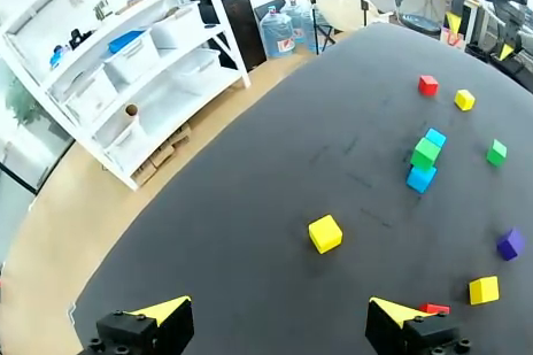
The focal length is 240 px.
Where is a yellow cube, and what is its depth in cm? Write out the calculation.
Position in the image: (325, 231)
Edge pixels: (318, 219), (333, 247)
Apparent span = √((333 - 318)² + (247 - 219)²) = 32 px
Actual span ≈ 3.9 cm
Depth = focal length × actual span / apparent span = 240 × 3.9 / 32 = 29.2 cm
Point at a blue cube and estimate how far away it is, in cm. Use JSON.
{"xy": [419, 179], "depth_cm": 28.6}
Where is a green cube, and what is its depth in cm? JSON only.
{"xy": [426, 151], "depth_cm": 26.4}
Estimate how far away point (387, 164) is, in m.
0.333
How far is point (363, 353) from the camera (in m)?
0.234
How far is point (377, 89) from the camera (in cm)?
41.0
